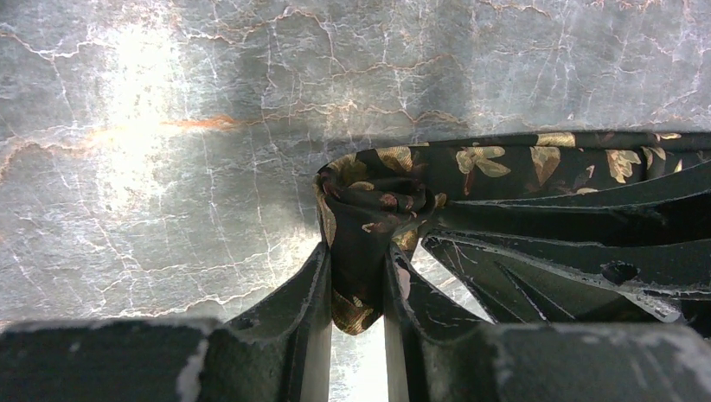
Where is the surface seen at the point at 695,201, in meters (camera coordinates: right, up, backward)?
(0.111, 0.000, -0.119)

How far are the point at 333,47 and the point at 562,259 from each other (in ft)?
0.392

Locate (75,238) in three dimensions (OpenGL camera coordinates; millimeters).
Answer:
(-112, -15, -151)

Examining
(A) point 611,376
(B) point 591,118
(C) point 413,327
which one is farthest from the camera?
(B) point 591,118

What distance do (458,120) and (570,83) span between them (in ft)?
0.228

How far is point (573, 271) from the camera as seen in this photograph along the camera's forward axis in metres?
0.122

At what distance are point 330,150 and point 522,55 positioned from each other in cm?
10.6

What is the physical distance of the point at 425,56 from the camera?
168mm

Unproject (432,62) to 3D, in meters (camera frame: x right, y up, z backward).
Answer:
(0.035, 0.063, -0.170)

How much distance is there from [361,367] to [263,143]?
153 mm

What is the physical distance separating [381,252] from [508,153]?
100 mm

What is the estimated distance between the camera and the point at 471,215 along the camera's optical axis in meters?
0.172

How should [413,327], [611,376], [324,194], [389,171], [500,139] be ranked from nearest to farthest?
1. [611,376]
2. [413,327]
3. [324,194]
4. [389,171]
5. [500,139]

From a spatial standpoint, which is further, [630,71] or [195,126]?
[630,71]

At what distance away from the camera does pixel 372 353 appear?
0.747 feet

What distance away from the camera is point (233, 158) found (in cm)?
15.8

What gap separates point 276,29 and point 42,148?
0.313 feet

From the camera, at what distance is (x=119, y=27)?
130mm

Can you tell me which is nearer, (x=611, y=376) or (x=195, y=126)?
(x=611, y=376)

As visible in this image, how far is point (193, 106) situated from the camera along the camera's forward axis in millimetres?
146

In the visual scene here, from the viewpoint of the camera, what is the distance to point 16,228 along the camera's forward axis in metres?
0.143

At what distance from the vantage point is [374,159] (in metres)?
0.164

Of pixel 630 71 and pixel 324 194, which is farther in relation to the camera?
pixel 630 71
